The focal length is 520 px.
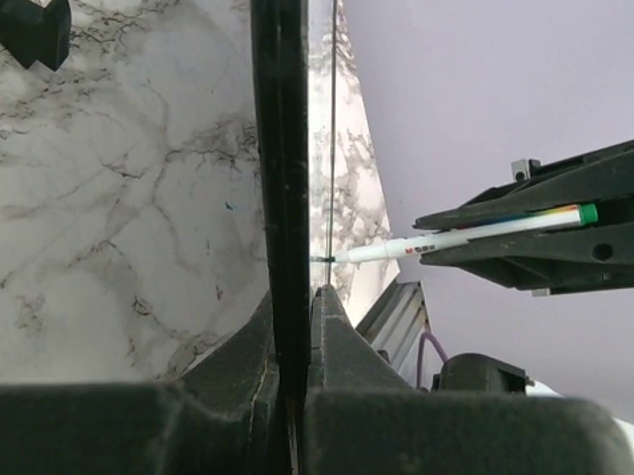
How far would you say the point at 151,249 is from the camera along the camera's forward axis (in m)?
0.279

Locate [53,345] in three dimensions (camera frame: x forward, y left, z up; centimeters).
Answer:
(21.8, 10.9, -4.5)

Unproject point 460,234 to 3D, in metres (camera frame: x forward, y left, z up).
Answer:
(0.247, -0.068, 0.001)

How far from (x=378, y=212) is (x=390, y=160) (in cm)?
10.8

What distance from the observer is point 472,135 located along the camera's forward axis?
693mm

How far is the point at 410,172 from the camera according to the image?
2.417 feet

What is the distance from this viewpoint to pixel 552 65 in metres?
0.637

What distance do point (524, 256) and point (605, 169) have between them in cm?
5.4

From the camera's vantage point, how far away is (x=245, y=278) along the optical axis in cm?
35.9

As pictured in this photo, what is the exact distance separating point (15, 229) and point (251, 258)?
0.177 m

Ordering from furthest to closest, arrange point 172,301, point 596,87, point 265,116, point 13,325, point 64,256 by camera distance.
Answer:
point 596,87 → point 172,301 → point 64,256 → point 13,325 → point 265,116

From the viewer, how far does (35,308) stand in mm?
213

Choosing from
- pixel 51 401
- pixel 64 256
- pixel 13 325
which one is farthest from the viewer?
pixel 64 256

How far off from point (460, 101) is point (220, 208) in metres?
0.458

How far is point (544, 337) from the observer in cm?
72.9

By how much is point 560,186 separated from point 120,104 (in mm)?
224

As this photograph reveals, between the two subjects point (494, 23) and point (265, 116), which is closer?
point (265, 116)

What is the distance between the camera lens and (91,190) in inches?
9.75

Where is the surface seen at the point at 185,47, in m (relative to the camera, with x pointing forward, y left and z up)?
(0.334, 0.084, 0.123)

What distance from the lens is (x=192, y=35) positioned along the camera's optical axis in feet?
1.123

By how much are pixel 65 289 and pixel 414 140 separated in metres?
0.575

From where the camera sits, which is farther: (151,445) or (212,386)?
(212,386)

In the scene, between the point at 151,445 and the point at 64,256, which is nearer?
the point at 151,445
